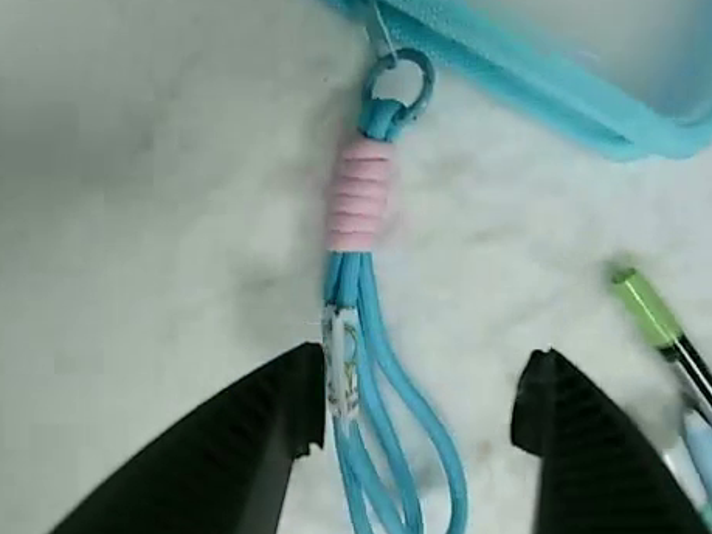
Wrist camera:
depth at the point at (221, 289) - 20.8 centimetres
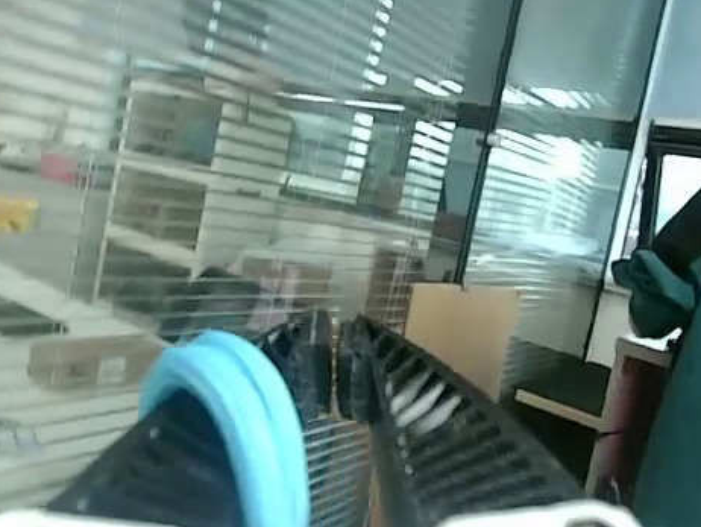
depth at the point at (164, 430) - 9.9 centimetres
